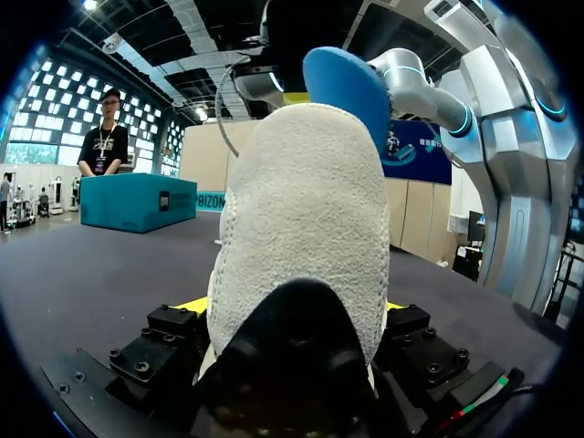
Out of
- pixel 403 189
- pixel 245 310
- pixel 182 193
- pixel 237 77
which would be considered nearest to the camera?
pixel 245 310

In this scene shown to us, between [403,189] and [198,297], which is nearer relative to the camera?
[198,297]

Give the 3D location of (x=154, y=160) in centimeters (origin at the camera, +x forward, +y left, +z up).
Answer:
(547.3, 493.1, 231.1)

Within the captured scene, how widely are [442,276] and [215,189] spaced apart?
2.558 meters

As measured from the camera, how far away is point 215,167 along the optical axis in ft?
7.791

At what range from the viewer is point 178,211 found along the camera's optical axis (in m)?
0.542

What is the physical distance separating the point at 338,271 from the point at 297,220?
0.018 meters

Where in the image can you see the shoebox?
(118, 205)

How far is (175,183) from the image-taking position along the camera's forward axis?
0.500 m

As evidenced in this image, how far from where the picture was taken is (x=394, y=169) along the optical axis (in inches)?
65.86

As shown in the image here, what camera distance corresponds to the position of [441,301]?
16.2cm

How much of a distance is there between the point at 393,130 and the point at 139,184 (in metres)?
2.086

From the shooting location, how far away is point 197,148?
7.718 feet

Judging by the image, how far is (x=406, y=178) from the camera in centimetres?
162.1

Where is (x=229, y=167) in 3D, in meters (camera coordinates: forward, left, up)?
(2.369, 0.797, 0.737)

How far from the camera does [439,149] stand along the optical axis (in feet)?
4.522

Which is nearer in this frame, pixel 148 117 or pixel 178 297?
pixel 178 297

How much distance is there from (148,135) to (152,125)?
0.430 m
